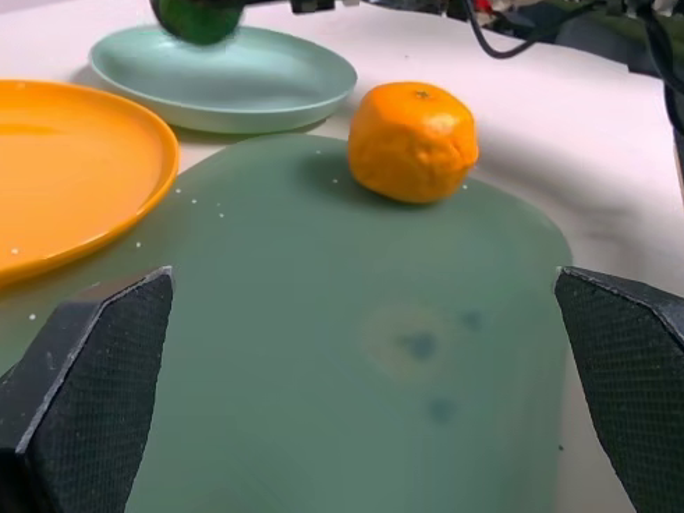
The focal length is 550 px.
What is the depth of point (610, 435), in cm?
8.5
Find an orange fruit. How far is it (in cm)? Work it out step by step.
Position in the image: (413, 137)
Endpoints: (348, 142), (477, 142)
Apparent span = 477 − 348 = 129 px
Actual span ≈ 7.0 cm
Depth = focal length × actual span / apparent span = 550 × 7.0 / 129 = 29.8 cm
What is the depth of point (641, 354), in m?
0.07
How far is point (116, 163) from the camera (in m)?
0.30
